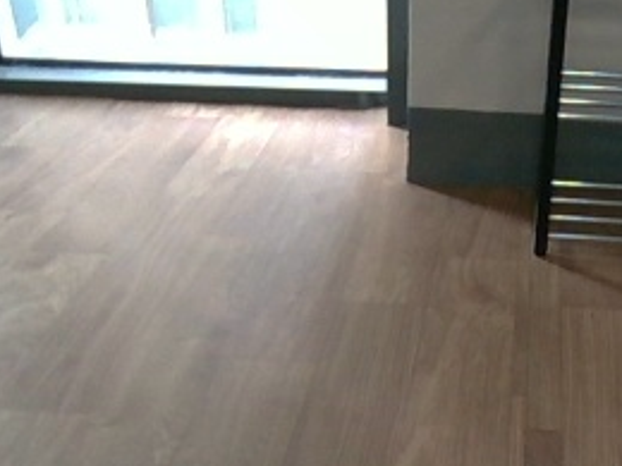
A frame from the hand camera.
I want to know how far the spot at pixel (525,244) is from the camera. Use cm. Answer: 129.4 cm
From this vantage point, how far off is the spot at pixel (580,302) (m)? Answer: 1.131 m
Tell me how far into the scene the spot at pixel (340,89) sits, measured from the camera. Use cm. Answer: 186.3 cm
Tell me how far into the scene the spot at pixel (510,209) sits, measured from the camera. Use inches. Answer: 55.5 in
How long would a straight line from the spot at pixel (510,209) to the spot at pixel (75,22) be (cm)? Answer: 111.0 cm
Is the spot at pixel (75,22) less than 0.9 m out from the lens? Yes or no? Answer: no
